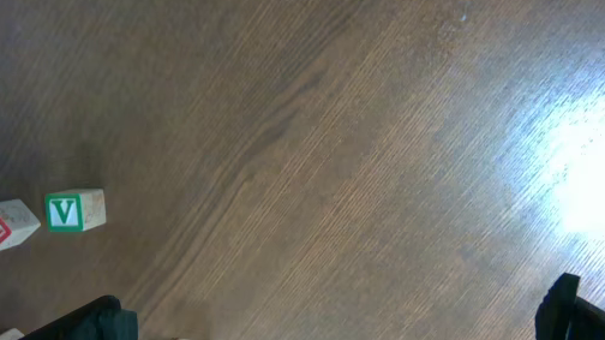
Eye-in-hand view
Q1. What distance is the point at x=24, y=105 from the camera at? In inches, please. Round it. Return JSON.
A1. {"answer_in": 13}

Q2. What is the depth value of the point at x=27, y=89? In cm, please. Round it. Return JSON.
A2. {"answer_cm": 34}

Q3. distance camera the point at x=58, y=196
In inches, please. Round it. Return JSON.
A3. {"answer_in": 12}

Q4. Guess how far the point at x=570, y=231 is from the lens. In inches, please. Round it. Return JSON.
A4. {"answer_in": 12}

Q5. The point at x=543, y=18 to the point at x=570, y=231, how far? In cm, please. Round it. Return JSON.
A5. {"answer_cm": 17}

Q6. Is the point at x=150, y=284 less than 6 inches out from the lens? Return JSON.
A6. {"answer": false}

